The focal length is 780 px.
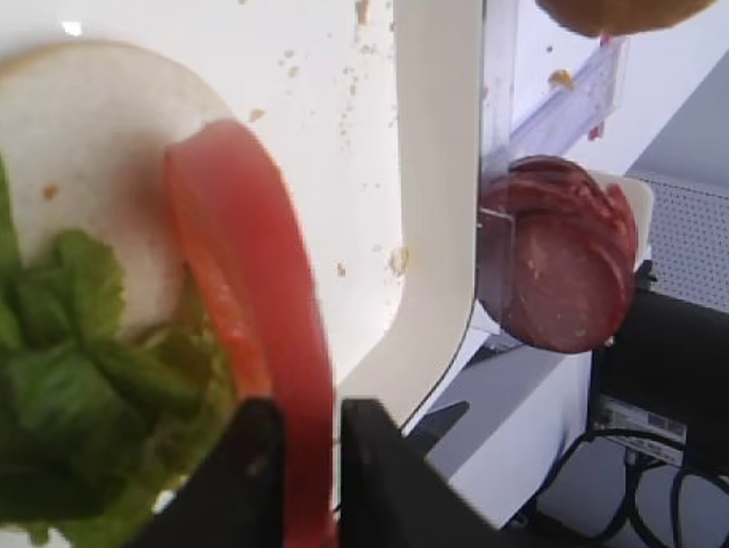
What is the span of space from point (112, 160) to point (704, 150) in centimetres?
203.9

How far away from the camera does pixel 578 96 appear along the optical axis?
1.238ft

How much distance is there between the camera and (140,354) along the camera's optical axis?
14.2 centimetres

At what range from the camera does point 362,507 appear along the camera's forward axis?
9.4 centimetres

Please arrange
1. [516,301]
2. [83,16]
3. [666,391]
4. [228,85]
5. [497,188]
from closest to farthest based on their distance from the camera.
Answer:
[83,16] < [228,85] < [497,188] < [516,301] < [666,391]

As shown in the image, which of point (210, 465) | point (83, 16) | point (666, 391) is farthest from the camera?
point (666, 391)

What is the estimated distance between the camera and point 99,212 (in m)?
0.14

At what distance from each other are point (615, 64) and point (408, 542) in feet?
1.21

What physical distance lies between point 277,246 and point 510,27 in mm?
150

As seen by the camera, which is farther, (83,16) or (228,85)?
(228,85)

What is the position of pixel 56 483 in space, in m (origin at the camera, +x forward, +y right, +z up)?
(0.124, -0.050, -0.034)

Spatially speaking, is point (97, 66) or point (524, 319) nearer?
point (97, 66)

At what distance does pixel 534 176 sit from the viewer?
283mm

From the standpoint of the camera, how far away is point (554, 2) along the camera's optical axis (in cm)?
23.2

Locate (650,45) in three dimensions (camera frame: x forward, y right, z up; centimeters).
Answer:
(45.7, 16.1, 12.9)

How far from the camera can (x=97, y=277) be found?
0.14 meters

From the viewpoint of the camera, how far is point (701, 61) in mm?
570

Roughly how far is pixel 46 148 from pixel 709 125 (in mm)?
2042

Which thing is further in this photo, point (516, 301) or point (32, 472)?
point (516, 301)

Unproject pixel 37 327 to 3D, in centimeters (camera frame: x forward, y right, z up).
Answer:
(11.5, -4.9, -0.8)

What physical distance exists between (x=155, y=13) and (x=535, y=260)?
16.6cm

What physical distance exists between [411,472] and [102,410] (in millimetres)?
55

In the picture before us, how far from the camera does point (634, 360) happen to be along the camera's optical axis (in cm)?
45.9
